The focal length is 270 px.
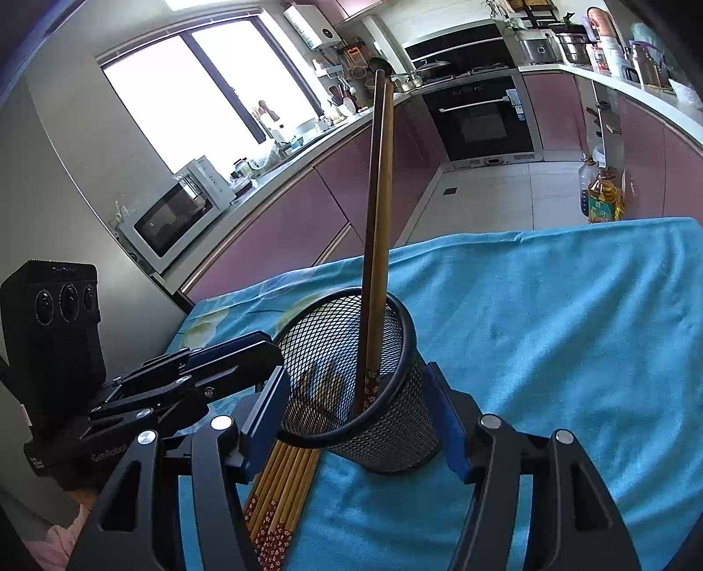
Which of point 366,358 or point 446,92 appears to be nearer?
point 366,358

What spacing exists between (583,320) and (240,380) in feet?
0.750

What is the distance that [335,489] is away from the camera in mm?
166

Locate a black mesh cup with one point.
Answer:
(348, 395)

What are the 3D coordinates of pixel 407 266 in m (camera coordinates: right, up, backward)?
(0.060, 0.041, -0.289)

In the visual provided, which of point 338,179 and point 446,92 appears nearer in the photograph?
point 338,179

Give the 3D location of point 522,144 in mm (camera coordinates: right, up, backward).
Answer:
(1322, 1247, -1521)

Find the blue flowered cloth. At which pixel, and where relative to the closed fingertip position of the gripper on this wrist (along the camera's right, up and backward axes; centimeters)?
(548, 351), offset (13.8, 0.3, -2.3)

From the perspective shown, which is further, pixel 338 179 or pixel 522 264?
pixel 338 179

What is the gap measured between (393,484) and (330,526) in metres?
0.059

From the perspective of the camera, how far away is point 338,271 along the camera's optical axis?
1.142ft

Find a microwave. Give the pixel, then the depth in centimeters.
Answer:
(175,216), 78.1 centimeters

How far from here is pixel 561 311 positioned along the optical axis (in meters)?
0.164

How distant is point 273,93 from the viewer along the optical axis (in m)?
1.559

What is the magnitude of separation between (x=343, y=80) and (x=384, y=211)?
2.505 meters

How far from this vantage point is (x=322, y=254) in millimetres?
1098

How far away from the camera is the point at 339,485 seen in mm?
167

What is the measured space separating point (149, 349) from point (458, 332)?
66.3cm

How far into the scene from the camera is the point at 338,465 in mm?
180

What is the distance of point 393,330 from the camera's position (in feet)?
0.440
